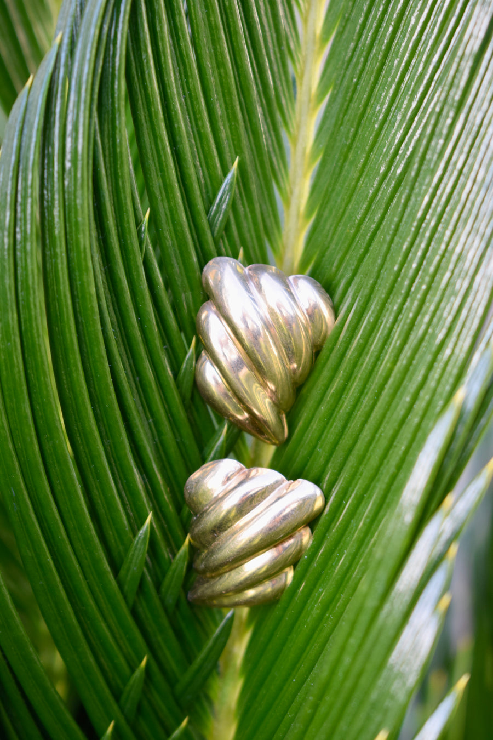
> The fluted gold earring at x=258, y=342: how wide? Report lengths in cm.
Around 1.9 centimetres
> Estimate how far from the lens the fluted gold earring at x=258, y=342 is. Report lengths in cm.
Around 12.4 centimetres
